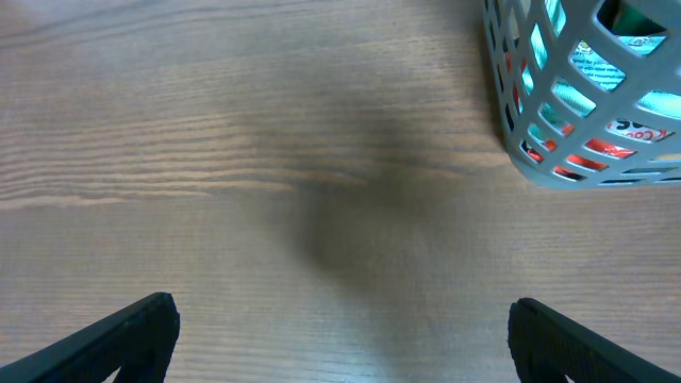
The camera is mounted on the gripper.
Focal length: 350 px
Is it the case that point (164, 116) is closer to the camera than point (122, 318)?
nope

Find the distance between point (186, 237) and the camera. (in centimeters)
29.0

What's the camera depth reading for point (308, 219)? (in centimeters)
28.1

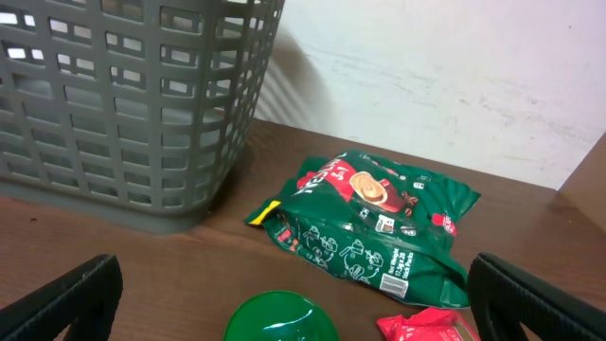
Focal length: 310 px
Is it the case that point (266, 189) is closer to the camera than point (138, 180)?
nope

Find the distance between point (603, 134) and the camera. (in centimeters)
58.7

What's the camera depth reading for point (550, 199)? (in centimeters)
60.8

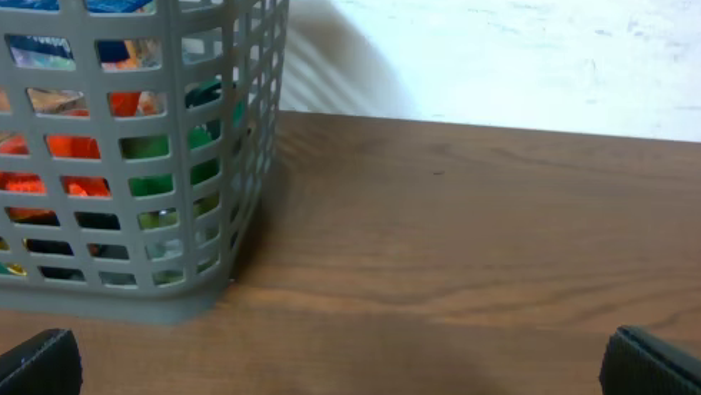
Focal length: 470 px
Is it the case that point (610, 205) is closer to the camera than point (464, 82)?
yep

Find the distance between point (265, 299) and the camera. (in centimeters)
33.7

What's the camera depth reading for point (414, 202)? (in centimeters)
45.9

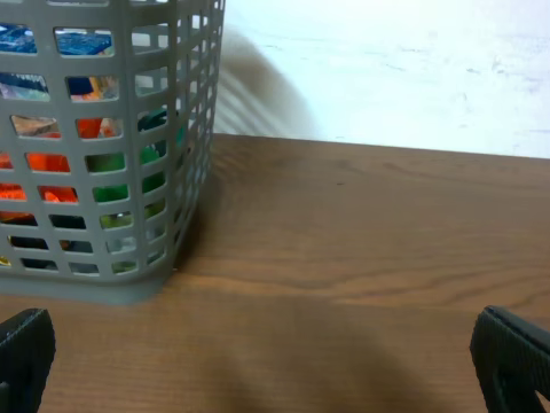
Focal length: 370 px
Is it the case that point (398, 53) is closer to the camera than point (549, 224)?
nope

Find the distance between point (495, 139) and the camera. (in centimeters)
61.6

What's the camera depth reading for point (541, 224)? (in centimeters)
46.1

